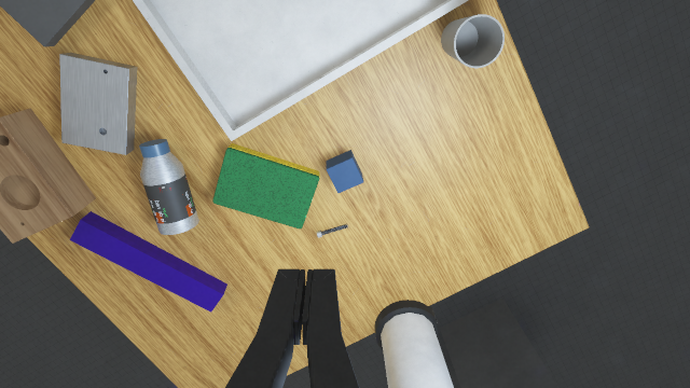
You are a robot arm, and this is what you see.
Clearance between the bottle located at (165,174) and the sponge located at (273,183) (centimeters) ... 2.4
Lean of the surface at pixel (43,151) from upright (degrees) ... 0
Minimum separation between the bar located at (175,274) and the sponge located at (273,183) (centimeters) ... 10.7
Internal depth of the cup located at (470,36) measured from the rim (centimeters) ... 6.2
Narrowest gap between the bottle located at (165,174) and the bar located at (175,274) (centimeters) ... 4.2
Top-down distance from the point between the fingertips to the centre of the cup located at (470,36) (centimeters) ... 16.3
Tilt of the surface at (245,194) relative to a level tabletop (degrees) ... 0
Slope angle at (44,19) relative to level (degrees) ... 0
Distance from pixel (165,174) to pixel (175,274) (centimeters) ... 14.5
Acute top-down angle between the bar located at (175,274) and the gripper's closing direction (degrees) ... 35
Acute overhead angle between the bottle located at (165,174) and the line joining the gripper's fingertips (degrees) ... 82
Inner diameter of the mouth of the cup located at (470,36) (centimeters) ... 4.5
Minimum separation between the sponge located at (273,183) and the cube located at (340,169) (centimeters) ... 1.4
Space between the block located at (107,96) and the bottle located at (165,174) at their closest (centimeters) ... 1.6
